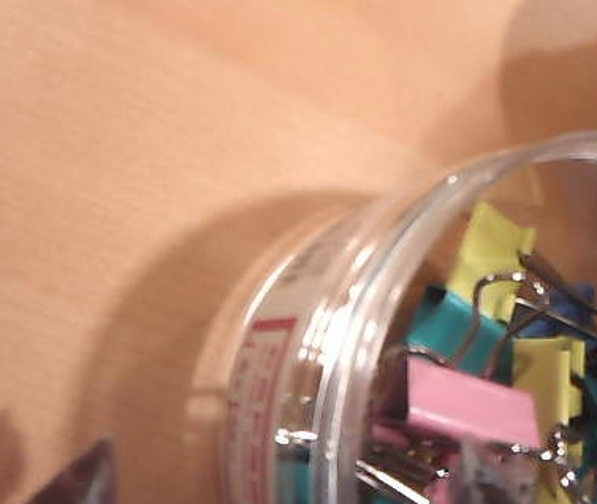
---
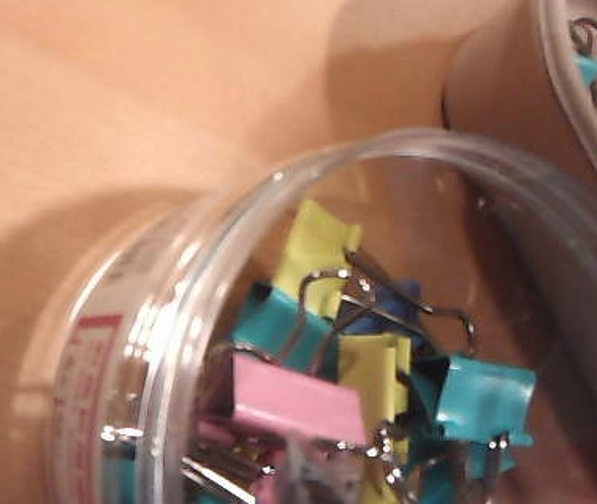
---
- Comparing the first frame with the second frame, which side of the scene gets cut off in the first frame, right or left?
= right
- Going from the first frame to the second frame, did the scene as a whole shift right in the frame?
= no
